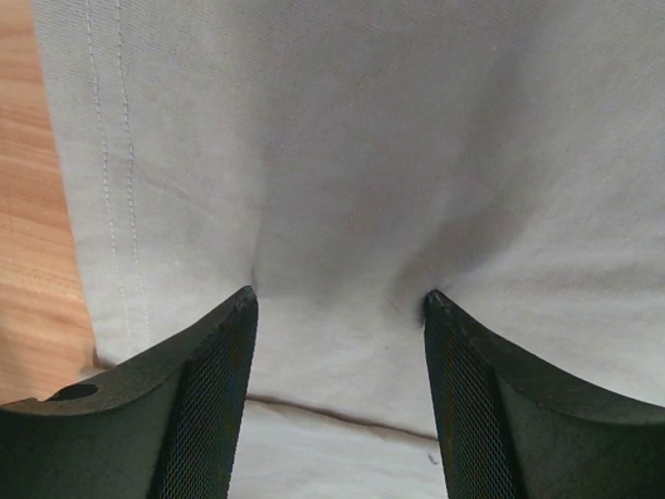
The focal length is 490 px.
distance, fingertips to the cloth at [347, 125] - 5.7 centimetres.
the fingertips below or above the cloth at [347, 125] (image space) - Below.
